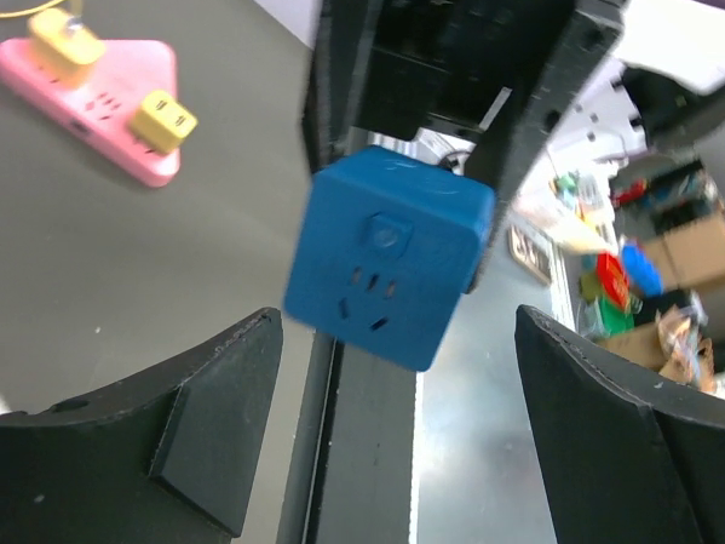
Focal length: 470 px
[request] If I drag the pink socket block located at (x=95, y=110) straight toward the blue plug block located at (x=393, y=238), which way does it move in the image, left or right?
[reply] right
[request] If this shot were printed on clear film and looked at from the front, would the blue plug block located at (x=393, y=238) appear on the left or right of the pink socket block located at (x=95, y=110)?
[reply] right
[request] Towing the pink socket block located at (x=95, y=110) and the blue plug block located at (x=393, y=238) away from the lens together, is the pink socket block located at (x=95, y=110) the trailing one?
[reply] no
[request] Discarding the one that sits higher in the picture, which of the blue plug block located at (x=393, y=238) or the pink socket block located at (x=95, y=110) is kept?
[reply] the blue plug block
